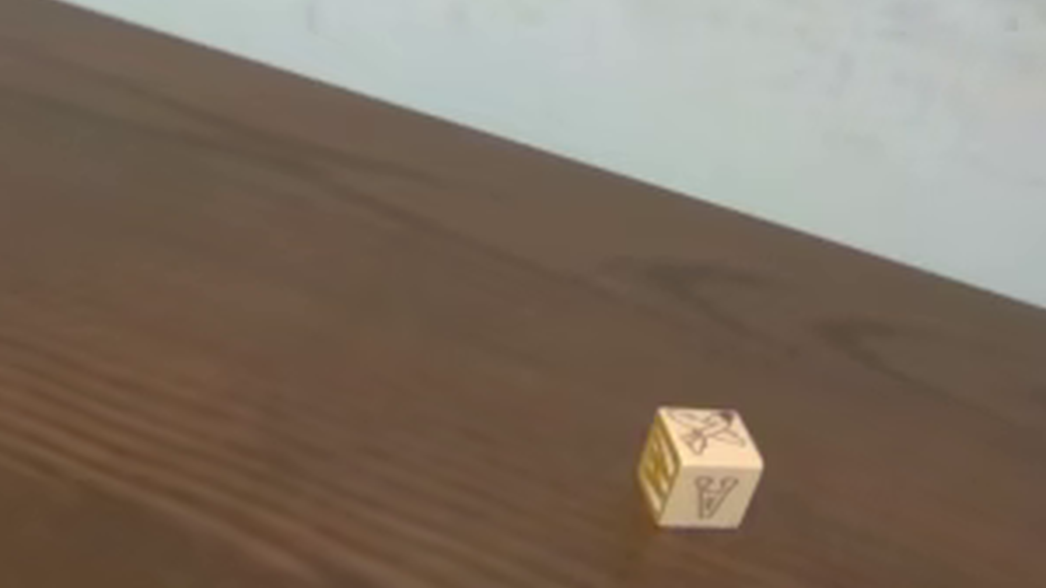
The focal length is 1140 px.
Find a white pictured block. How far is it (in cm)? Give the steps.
Pixel: (697, 460)
Edge pixels: (641, 467), (760, 467)
Apparent size = 760 - 641 = 119 px
Real size: about 4.0 cm
Distance = focal length * real size / apparent size = 1140 * 4.0 / 119 = 38.3 cm
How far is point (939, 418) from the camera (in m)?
0.493
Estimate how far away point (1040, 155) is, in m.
0.615
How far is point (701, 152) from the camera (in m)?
0.654
